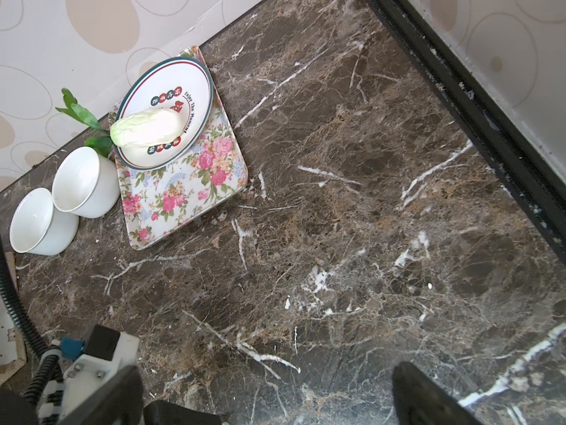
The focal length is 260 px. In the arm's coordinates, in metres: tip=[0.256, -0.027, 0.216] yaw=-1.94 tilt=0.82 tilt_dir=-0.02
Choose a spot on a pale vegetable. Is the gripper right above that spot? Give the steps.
Pale vegetable: at (153, 126)
Where the gripper would land: (335, 337)
Gap right in the image ≈ -0.242 m
Gap up in the image ≈ 0.273 m
Image right, in the arm's axes = (cos(yaw), sin(yaw)) = (cos(-1.94), sin(-1.94)) = (-0.361, -0.933)
Image up, in the arm's axes = (-sin(yaw), cos(yaw)) = (0.933, -0.361)
Move = gap right · image right + gap up · image up = -0.242 · (-0.361, -0.933) + 0.273 · (0.933, -0.361) = (0.342, 0.127) m
Goal = tip + move = (0.256, -0.027) + (0.342, 0.127) = (0.598, 0.100) m
Length of the move = √(0.342² + 0.127²) = 0.365 m
Lined up (within 0.02 m)? 0.365 ≥ 0.02, so no
